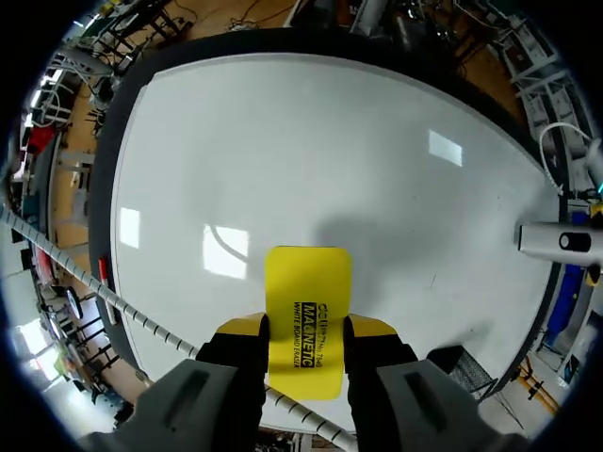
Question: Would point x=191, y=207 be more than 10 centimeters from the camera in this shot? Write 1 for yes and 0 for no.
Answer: 1

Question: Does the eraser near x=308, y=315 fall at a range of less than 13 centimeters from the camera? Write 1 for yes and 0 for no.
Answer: 1

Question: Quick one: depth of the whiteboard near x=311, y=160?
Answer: Its depth is about 17.9 centimeters.

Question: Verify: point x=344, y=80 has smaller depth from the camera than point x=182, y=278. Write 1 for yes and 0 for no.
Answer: 1

